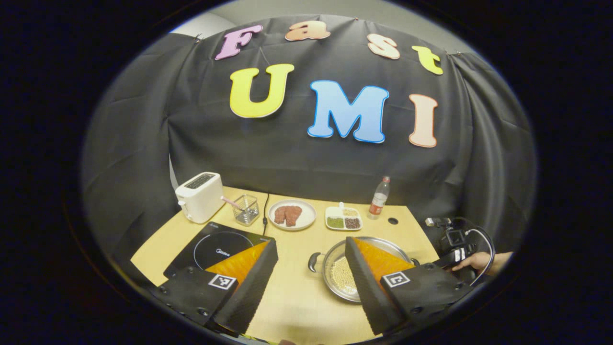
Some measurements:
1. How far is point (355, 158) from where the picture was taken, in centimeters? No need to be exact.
It's roughly 69 cm from the lens.
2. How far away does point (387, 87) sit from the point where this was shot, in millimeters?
Roughly 534 mm from the viewpoint.
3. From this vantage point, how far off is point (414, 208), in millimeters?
Roughly 765 mm.
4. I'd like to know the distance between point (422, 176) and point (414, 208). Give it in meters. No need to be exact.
Best guess: 0.25 m.
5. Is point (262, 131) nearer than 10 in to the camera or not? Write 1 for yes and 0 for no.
0
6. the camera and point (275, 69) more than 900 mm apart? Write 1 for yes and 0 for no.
0
